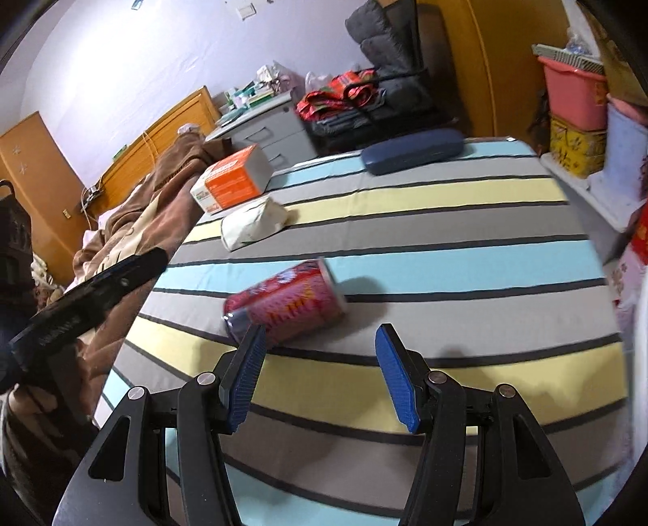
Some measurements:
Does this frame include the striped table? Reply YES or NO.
YES
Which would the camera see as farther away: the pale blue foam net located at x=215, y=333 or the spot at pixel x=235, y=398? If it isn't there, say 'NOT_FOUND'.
NOT_FOUND
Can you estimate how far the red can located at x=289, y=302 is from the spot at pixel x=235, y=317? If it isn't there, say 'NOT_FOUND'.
approximately 4.4 centimetres
